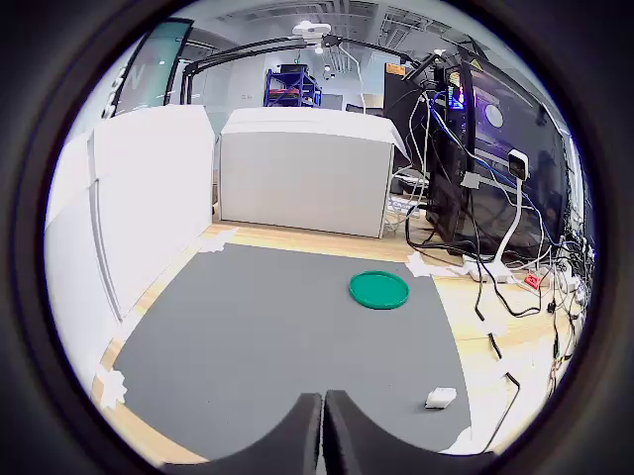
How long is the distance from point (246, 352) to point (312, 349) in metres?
0.070

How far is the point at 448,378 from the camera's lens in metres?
0.229

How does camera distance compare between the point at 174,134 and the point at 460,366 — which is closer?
the point at 460,366

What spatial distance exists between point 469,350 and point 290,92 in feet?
14.051

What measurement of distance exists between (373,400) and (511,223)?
49.6 cm

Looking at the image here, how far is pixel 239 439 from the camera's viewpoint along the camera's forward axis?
157 millimetres

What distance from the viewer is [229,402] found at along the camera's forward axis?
19.7 cm

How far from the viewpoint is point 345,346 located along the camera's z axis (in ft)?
0.925

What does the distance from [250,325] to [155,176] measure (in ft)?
0.821

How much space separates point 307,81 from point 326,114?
3.995 metres

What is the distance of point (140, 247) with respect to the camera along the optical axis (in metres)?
0.306

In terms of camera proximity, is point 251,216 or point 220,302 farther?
point 251,216

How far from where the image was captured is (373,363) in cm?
26.0

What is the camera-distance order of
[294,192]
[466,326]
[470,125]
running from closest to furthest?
[466,326] < [470,125] < [294,192]

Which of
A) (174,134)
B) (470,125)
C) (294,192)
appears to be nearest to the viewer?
(174,134)

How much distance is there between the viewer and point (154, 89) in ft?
5.581

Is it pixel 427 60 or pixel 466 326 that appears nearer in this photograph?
pixel 466 326

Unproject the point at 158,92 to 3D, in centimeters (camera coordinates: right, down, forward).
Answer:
(-166.7, -158.9, 180.0)

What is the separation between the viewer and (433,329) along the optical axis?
1.013ft

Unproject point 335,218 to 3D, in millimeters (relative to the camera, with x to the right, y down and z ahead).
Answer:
(29, -52, 544)

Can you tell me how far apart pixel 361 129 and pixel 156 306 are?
455 millimetres

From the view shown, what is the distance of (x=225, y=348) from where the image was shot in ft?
0.856

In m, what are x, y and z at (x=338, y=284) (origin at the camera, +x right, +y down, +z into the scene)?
(0.025, 0.055, 0.393)
